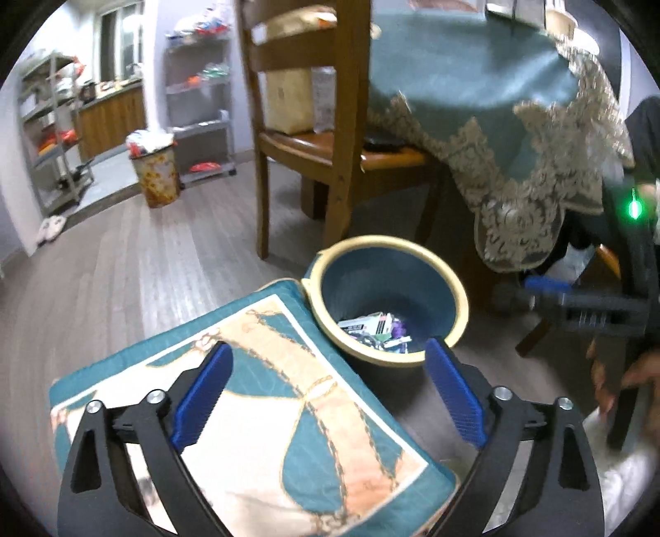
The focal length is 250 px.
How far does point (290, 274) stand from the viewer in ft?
2.488

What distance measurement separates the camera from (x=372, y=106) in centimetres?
47.4

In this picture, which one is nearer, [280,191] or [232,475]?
[232,475]

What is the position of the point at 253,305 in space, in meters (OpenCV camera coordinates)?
(-0.117, 0.051, 0.371)

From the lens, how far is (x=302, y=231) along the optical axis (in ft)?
3.019

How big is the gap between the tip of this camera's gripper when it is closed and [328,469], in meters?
0.203

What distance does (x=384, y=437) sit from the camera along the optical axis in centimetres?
24.7

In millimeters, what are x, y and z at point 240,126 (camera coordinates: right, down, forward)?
(-539, -868, 1277)

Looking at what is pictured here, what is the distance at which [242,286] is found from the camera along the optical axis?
2.323 feet

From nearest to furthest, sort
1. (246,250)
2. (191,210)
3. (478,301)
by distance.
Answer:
(478,301)
(246,250)
(191,210)

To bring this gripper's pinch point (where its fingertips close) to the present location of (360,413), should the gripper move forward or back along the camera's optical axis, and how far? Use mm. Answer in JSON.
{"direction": "forward", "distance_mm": 139}

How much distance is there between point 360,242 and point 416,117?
0.273 meters

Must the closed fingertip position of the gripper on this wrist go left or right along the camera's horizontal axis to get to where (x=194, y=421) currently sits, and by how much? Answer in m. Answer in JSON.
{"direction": "left", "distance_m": 0.050}

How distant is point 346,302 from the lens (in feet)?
1.813

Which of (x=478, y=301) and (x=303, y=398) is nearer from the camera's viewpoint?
(x=303, y=398)

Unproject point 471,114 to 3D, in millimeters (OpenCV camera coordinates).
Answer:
(227, -253, 306)

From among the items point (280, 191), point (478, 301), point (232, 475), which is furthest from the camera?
point (280, 191)

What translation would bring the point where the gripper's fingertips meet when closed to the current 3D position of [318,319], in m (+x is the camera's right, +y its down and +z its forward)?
(-0.015, 0.030, 0.207)

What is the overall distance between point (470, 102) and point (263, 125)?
1.537ft

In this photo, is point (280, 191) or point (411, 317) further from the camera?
point (280, 191)

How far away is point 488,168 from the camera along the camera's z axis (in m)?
0.369

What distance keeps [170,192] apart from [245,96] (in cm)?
70.4

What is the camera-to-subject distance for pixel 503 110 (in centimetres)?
25.6

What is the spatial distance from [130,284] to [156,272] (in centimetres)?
11.0

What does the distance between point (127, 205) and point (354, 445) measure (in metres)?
1.519

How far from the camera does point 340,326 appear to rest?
559 mm

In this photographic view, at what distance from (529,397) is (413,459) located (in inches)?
21.00
